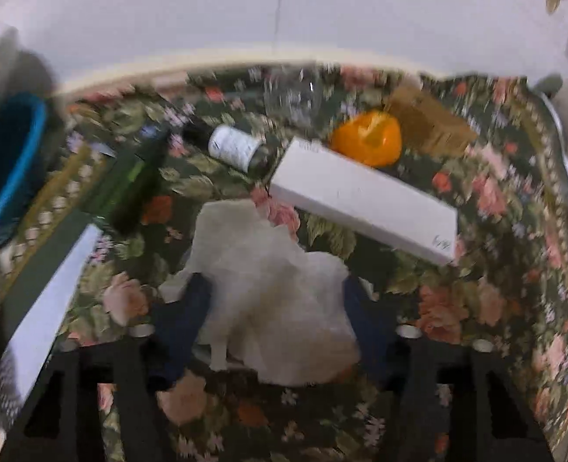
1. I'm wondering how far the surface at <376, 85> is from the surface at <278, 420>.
approx 12.5 inches
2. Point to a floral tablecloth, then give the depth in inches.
<493, 300>, 7.4 inches
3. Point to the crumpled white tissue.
<269, 300>
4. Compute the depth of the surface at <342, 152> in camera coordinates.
Somewhere near 8.1 inches.
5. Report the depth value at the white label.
I'd estimate 7.2 inches.
